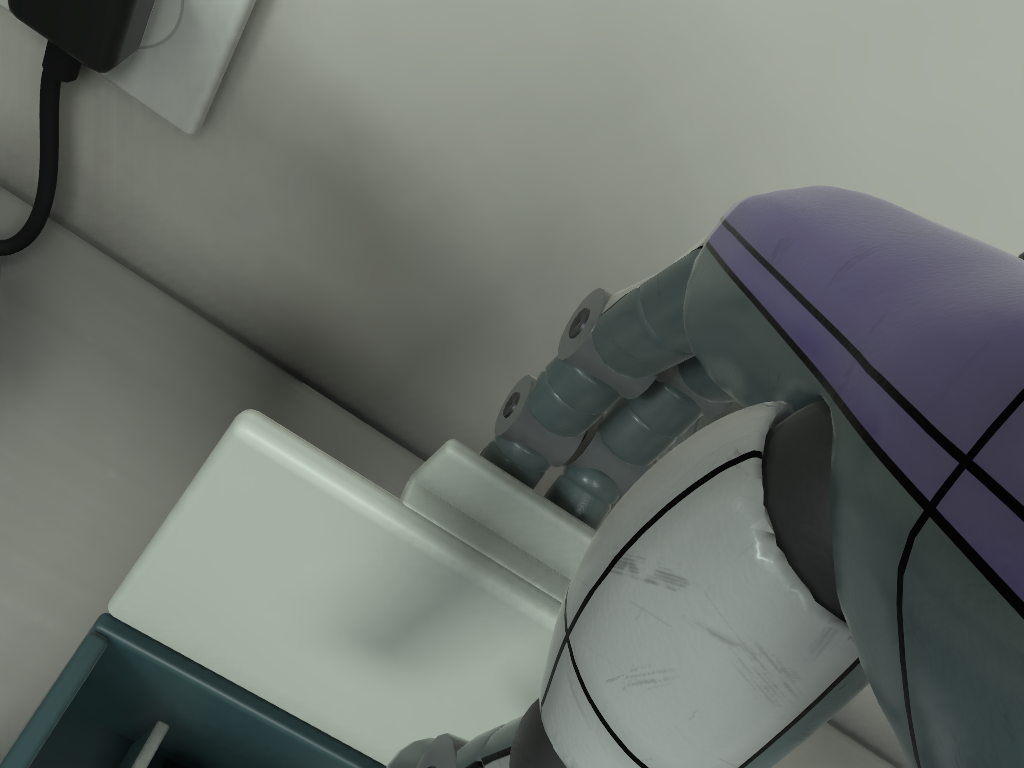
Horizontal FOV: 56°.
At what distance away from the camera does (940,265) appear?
0.091 meters

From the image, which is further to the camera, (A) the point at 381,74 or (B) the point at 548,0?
(A) the point at 381,74

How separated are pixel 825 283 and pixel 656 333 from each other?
59 millimetres

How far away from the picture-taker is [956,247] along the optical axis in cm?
9.7

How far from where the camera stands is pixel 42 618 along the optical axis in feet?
1.038

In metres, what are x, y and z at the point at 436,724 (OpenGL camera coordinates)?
(-0.019, -0.085, -0.238)

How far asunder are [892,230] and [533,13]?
197 millimetres

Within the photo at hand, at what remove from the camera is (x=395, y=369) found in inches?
15.75

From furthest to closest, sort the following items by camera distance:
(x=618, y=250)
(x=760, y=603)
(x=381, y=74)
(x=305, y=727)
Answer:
1. (x=618, y=250)
2. (x=381, y=74)
3. (x=305, y=727)
4. (x=760, y=603)

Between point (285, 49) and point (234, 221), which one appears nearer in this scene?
point (285, 49)

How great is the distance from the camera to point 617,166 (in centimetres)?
30.3

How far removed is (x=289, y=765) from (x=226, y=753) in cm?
2.2

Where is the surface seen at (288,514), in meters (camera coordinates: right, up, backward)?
(-0.044, -0.026, -0.189)

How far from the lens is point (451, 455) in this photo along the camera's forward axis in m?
0.181

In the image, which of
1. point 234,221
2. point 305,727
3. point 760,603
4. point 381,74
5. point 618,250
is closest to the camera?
point 760,603

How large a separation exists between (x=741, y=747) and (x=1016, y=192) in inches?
9.18

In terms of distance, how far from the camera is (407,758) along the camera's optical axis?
0.155 metres

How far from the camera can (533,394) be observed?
0.615 feet

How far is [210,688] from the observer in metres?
0.258

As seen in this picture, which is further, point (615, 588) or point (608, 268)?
point (608, 268)

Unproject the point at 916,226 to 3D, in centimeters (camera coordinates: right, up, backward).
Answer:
(4.5, 1.7, -10.6)

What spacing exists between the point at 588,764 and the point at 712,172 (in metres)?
0.227

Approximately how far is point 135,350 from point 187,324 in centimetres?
2.6
